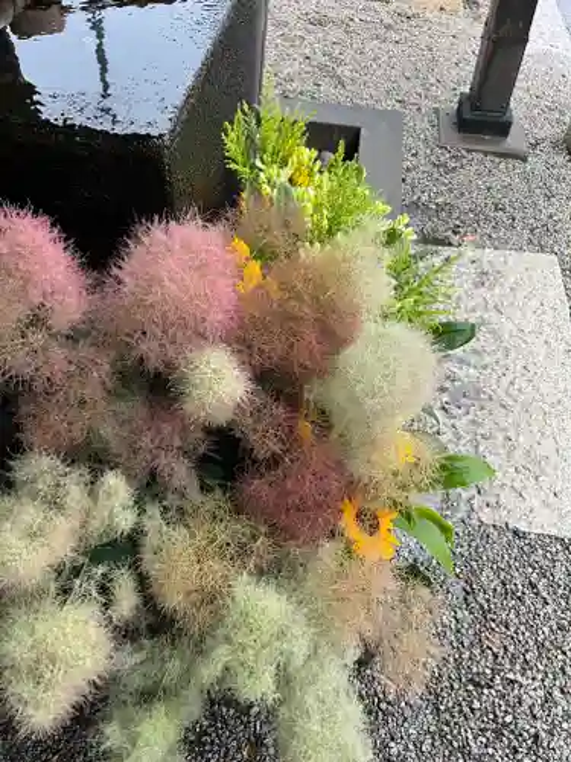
**the pink smoke bush plume @ column 172, row 293, width**
Approximately 0.17 m.

**Which has more distance from the camera: the grey stone block @ column 360, row 140 or the yellow flower @ column 370, row 541?**
The grey stone block.

**For the metal pole base @ column 481, row 140 and the pink smoke bush plume @ column 172, row 293, whose distance to the camera is larger?**
The metal pole base.

**Could you work out the distance between the yellow flower @ column 370, row 541 and the green leaf @ column 428, row 537?**
Approximately 0.16 m.

**To pick up the yellow flower @ column 370, row 541, how wide is it across?**
Approximately 0.09 m.

